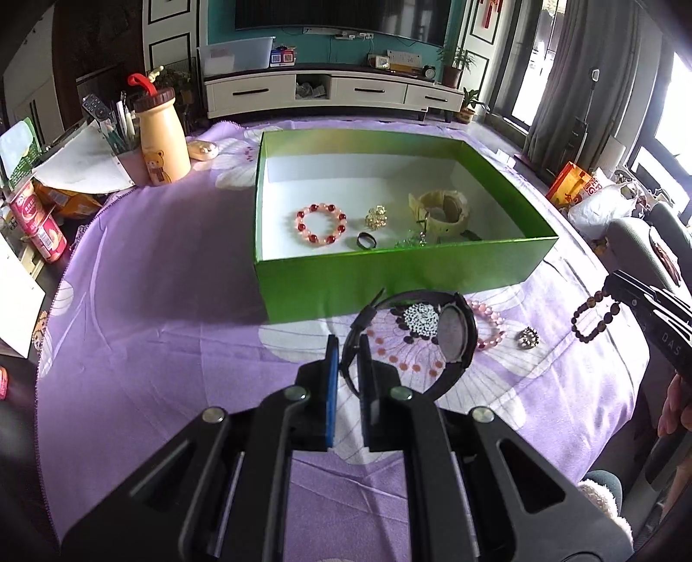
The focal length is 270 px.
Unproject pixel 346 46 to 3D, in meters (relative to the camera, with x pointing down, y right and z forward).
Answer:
(-1.793, 0.002, 1.516)

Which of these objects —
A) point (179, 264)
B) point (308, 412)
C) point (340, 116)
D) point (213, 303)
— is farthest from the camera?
point (340, 116)

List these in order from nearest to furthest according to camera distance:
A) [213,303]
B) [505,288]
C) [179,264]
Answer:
[213,303]
[179,264]
[505,288]

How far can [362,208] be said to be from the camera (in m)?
0.306

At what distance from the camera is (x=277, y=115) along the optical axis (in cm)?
160.7

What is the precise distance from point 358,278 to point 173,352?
158mm

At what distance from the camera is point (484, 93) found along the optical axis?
207.3cm

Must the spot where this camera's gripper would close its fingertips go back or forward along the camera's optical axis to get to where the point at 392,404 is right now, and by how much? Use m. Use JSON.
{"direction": "back", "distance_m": 0.056}

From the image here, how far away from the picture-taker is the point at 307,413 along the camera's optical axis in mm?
73

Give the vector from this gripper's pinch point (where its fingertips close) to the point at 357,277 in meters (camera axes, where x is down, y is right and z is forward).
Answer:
(-0.032, 0.008, 0.047)

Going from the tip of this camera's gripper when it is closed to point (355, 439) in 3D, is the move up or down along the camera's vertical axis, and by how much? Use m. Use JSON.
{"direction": "down", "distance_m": 0.077}

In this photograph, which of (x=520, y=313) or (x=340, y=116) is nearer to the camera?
(x=520, y=313)

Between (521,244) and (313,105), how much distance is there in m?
1.873

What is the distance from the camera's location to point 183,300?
20.5cm

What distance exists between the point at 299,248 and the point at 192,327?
0.125m

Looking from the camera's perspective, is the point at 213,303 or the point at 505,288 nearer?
the point at 213,303

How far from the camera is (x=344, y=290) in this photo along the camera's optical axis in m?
0.186

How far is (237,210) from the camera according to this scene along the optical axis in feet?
0.942

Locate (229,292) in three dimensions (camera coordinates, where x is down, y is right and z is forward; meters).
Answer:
(0.016, -0.102, 0.216)

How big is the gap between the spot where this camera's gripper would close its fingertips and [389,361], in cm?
7.9

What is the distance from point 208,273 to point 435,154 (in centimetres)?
32.8

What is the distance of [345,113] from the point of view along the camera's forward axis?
1748 mm

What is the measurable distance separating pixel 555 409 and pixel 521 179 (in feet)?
1.562

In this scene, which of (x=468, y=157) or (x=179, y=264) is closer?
(x=179, y=264)

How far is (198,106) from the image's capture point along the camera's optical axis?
1.368 metres

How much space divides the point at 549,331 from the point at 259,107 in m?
1.919

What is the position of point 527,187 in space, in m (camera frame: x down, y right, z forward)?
(-0.178, 0.373, 0.434)
